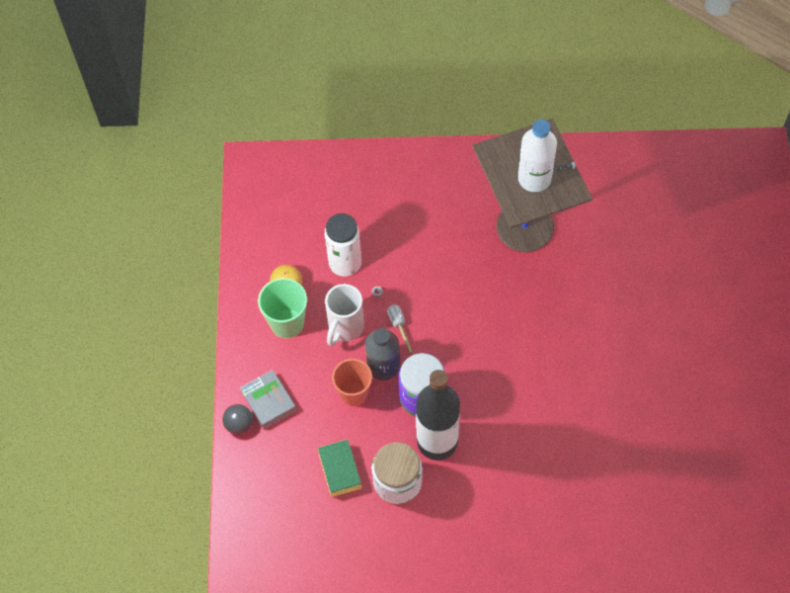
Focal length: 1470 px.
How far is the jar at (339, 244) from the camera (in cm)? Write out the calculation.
True size ≈ 6.1 cm
Edges: (327, 246), (359, 243)
Apparent size = √((359 - 327)² + (246 - 243)²) = 32 px
Distance = focal length · true size / apparent size = 1470 · 6.1 / 32 = 280.2 cm
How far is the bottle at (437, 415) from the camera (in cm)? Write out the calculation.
True size ≈ 7.3 cm
Edges: (416, 415), (458, 415)
Apparent size = 458 - 416 = 42 px
Distance = focal length · true size / apparent size = 1470 · 7.3 / 42 = 255.5 cm
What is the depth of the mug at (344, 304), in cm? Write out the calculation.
True size ≈ 10.8 cm
Edges: (343, 284), (346, 340)
Apparent size = √((346 - 343)² + (340 - 284)²) = 56 px
Distance = focal length · true size / apparent size = 1470 · 10.8 / 56 = 283.5 cm
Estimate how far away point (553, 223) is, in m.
2.888
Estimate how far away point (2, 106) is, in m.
3.879
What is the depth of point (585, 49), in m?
3.919
